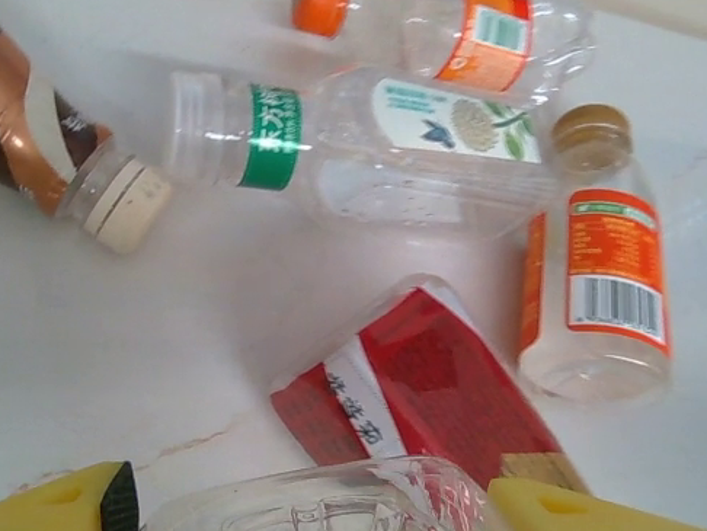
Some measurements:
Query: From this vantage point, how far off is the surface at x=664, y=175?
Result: 383 mm
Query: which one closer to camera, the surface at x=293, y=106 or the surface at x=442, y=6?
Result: The surface at x=293, y=106
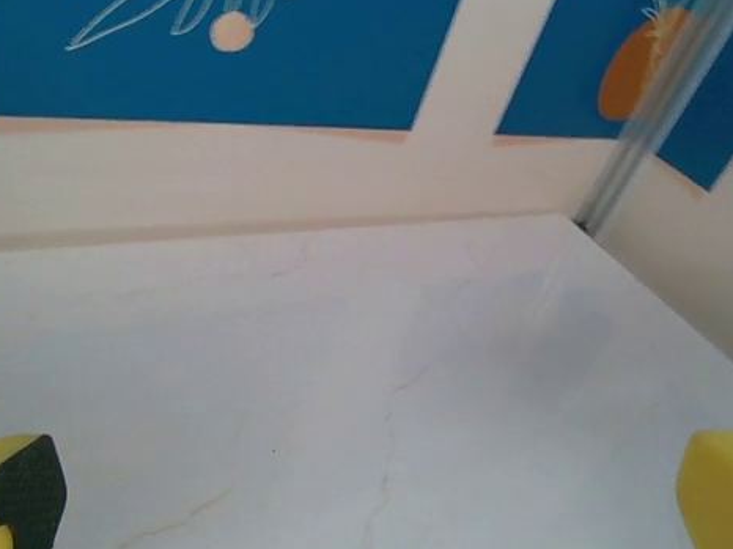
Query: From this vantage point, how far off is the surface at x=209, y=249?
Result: 622 mm
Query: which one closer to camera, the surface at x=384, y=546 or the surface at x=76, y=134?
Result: The surface at x=384, y=546
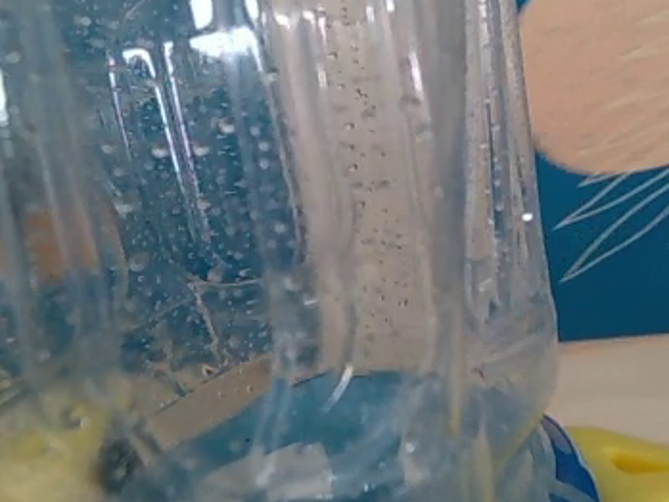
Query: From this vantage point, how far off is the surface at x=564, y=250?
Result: 546 mm
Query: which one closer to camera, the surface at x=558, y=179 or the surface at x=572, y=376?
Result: The surface at x=558, y=179
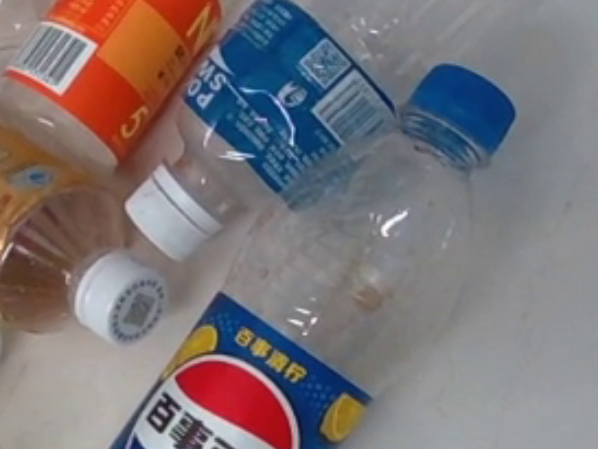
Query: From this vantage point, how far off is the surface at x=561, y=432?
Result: 258 mm
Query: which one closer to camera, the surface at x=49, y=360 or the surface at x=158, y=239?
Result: The surface at x=158, y=239
